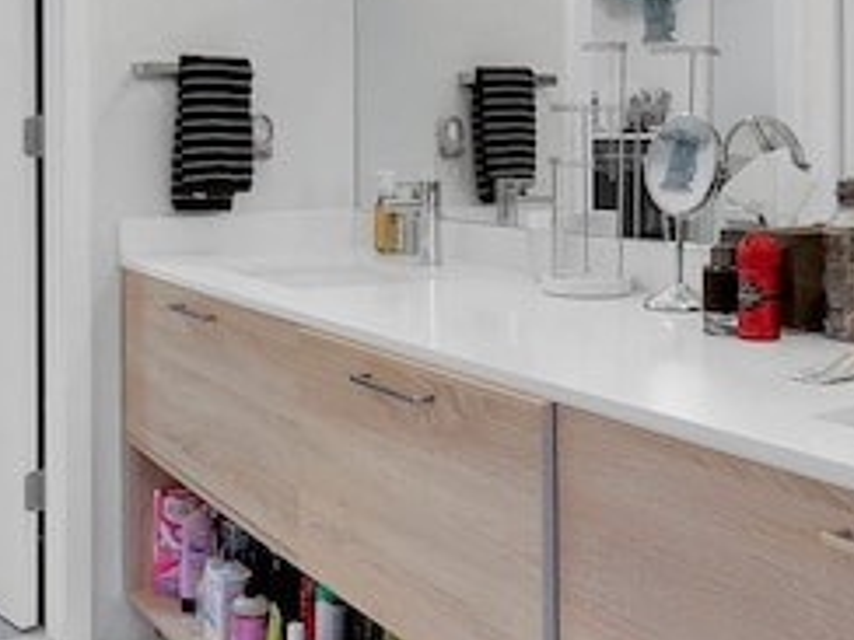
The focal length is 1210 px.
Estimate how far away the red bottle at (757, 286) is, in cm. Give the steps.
Edges: (760, 230), (760, 342)
True size ≈ 14.4 cm
Size in the image = 342 - 230 = 112 px
Depth = focal length × true size / size in the image = 1210 × 14.4 / 112 = 155.6 cm
